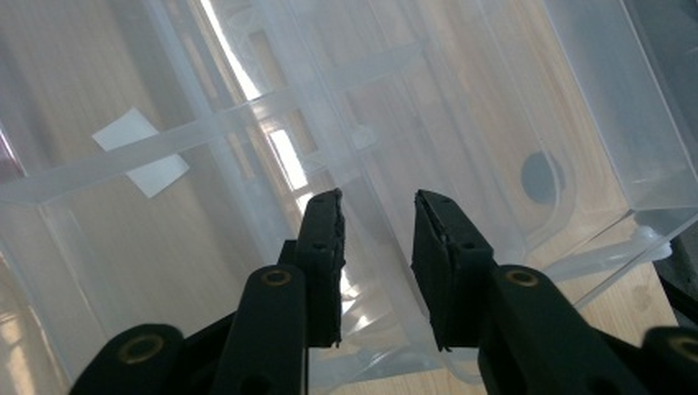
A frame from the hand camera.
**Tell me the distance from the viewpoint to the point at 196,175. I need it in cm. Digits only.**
24.0

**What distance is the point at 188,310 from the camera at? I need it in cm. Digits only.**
23.0

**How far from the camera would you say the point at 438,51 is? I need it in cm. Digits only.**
30.4

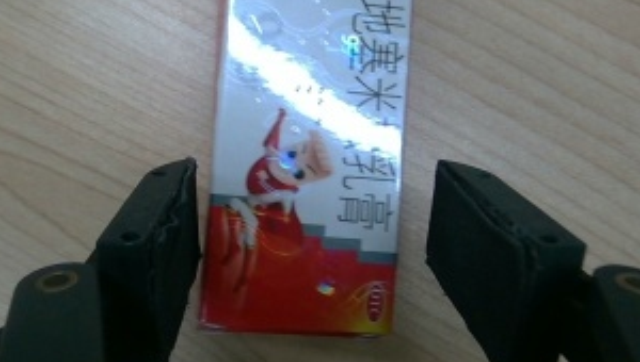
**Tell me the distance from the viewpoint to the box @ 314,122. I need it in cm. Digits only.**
11.1

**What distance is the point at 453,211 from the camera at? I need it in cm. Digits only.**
9.1

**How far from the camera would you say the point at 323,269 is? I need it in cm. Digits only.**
11.2

